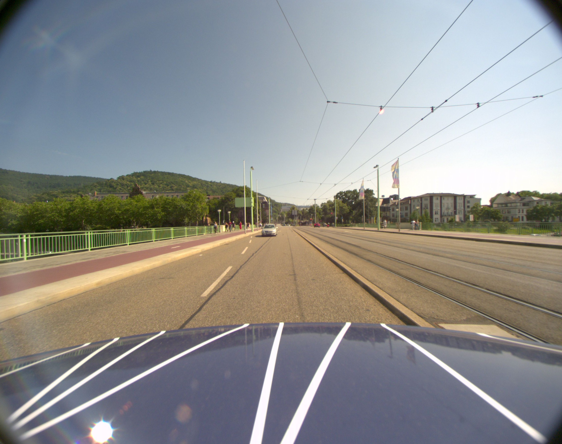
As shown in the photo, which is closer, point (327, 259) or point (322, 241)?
point (327, 259)

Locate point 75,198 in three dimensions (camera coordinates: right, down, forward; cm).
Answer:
(-7516, -937, 7173)

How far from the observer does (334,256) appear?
8.82 meters

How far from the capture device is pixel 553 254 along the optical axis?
9.46 meters

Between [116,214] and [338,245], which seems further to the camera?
[116,214]

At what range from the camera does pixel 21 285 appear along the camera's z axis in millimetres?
5131

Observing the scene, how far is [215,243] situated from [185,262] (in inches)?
250

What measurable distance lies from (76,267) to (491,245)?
21.9 m

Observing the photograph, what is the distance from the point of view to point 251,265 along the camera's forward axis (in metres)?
7.99

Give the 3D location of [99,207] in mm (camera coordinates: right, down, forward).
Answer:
(-64892, -5812, 70095)

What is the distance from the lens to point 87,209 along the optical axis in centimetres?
6882

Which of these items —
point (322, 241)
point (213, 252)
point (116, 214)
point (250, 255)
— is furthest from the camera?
point (116, 214)

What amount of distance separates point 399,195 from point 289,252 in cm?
2242

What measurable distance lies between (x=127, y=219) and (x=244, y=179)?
77.4m

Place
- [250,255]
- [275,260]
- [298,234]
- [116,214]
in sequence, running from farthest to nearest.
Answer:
1. [116,214]
2. [298,234]
3. [250,255]
4. [275,260]

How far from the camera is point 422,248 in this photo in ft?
36.0

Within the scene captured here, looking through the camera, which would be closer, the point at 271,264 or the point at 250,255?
the point at 271,264

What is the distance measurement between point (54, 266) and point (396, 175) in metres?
31.2

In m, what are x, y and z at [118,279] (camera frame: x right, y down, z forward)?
(-4.75, 1.60, 5.75)

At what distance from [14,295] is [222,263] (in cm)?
529

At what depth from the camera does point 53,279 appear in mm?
5644

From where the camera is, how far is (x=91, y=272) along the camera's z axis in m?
6.43

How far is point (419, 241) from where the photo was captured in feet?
52.1
